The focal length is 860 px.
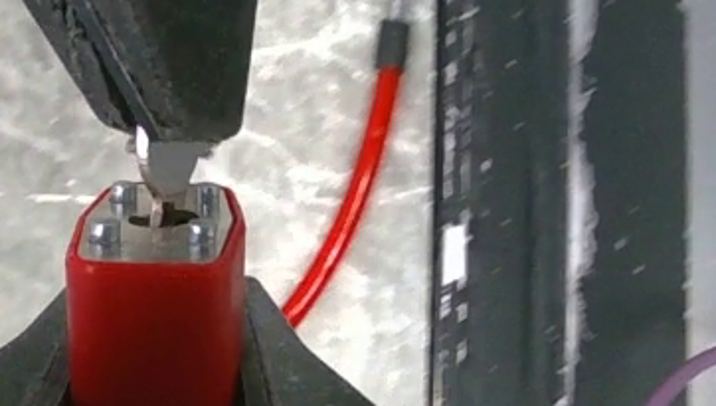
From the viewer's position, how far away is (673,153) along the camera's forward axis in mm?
453

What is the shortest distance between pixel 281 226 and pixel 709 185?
21.2cm

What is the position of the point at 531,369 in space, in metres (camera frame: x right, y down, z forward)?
(0.084, 0.083, 0.450)

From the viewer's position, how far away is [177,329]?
8.4cm

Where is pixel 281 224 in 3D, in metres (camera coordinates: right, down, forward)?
(-0.042, 0.011, 0.454)

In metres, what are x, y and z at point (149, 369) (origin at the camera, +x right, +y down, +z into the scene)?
(-0.021, 0.017, 0.085)

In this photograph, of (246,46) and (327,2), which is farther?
(327,2)

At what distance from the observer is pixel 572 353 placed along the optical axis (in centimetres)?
44.9

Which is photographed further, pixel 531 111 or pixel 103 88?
pixel 531 111

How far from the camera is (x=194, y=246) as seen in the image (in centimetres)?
8.7

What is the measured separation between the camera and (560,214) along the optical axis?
452 mm

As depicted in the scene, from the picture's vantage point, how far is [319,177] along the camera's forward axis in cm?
45.5

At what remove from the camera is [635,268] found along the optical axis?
45.1cm

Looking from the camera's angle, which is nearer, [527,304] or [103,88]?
[103,88]

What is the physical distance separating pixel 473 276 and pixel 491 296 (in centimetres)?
1.3

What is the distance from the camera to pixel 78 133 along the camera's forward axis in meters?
0.454

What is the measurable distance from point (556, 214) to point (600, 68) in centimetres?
7.7

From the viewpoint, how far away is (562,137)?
45.4 centimetres

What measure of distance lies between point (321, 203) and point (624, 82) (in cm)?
16.2
